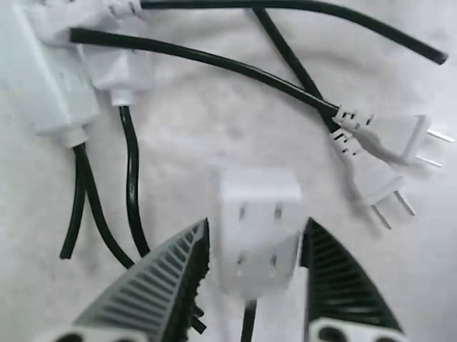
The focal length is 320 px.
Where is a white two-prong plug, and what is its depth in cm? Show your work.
Location: (394, 138)
Edge pixels: (391, 159), (395, 116)
Size in pixels = sqrt((395 - 391)^2 + (159 - 116)^2) = 43 px
Actual size: about 1.9 cm
Depth = focal length * actual size / size in pixels = 320 * 1.9 / 43 = 14.1 cm
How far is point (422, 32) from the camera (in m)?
0.137
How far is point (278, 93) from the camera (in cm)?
14.6
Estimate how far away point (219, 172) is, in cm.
15.6
